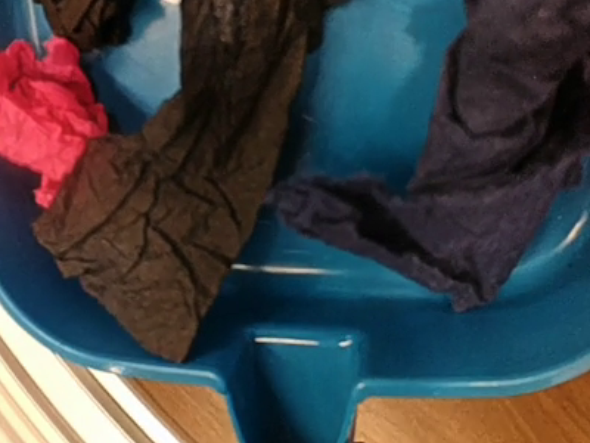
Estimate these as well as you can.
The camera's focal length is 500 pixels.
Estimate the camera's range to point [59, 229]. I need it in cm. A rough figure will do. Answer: 7
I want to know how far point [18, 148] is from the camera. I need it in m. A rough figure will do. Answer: 0.07
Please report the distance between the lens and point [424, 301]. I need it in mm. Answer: 82
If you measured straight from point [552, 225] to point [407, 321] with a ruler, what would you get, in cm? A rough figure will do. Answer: 3
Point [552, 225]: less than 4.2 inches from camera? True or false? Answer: True
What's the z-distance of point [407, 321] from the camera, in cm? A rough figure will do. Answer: 8
